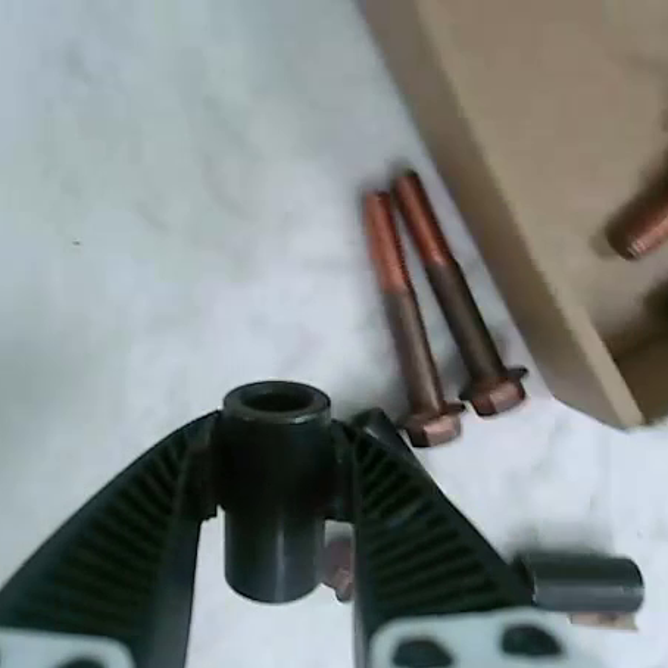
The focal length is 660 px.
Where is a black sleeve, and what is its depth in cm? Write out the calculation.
Location: (269, 508)
Edge pixels: (277, 381), (285, 603)
Span in the image = sqrt((285 - 277)^2 + (603 - 381)^2) = 222 px
Physical span: about 4.2 cm
Depth = focal length * physical span / span in the image = 660 * 4.2 / 222 = 12.5 cm
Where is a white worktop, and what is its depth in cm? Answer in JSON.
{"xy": [47, 193], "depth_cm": 18.5}
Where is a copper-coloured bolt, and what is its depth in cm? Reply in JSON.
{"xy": [402, 315], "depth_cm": 19.0}
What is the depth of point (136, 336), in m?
0.191
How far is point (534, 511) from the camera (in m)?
0.202
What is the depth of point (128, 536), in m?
0.096
